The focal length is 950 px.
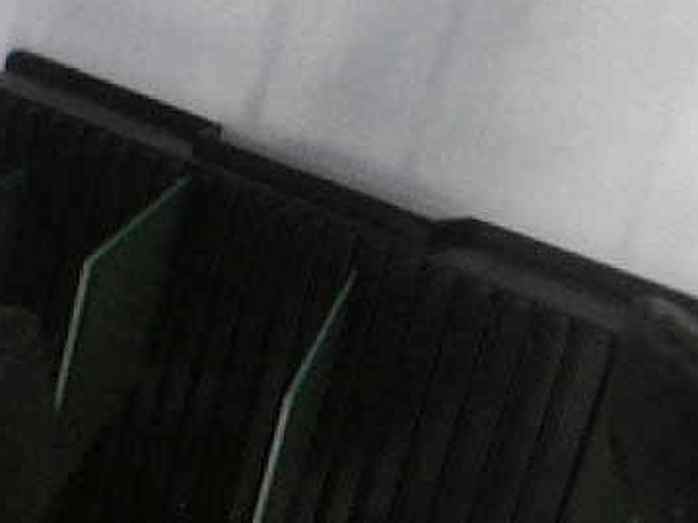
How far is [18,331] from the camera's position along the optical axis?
0.102m

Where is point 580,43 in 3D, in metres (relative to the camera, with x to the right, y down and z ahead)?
(0.061, -0.057, 0.248)

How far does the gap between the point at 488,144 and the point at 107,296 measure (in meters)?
0.111

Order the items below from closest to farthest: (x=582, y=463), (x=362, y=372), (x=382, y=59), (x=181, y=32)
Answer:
(x=582, y=463) → (x=362, y=372) → (x=382, y=59) → (x=181, y=32)

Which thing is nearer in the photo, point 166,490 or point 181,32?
point 166,490

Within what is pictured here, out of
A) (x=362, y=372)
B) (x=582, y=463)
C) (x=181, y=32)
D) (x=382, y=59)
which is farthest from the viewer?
(x=181, y=32)

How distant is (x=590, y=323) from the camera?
0.220 m

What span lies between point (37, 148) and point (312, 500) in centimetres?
13.0

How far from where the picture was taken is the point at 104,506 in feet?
0.937

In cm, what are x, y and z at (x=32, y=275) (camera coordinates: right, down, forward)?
(-9.6, 0.4, 29.0)

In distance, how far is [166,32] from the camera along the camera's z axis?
304mm

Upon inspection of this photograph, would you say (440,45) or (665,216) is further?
(440,45)

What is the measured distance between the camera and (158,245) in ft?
0.815

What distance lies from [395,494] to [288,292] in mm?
57

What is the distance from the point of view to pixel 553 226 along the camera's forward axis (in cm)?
25.4

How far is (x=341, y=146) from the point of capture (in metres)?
0.279

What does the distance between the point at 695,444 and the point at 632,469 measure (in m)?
0.016

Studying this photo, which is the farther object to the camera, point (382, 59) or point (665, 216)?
point (382, 59)

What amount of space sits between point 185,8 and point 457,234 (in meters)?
0.118

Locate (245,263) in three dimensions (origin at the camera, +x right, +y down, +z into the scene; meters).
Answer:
(-0.028, 0.001, 0.258)

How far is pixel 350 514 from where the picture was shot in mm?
253

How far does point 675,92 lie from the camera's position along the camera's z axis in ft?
0.784

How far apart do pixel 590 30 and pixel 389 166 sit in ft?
0.218
